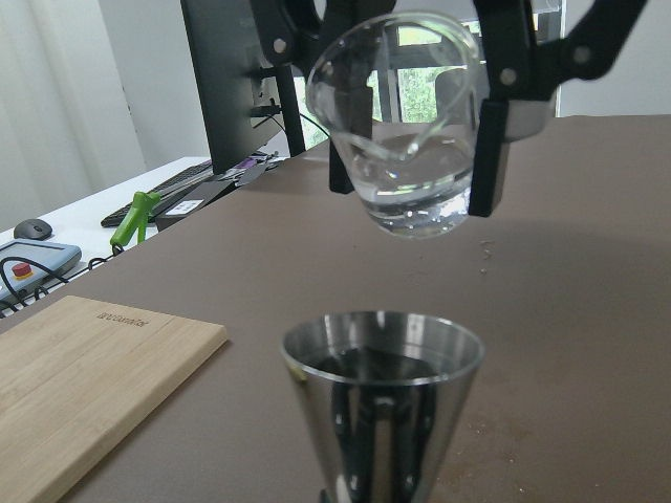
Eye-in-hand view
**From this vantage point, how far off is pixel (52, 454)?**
Roughly 35.1 centimeters.

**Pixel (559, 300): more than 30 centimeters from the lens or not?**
Yes.

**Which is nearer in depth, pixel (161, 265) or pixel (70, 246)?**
Pixel (161, 265).

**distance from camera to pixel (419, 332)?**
Roughly 12.9 centimeters.

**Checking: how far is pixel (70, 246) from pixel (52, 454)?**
Roughly 72.8 centimeters.

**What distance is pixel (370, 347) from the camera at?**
Roughly 13.2 centimeters.

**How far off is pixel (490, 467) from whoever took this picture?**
Roughly 31.9 centimeters.

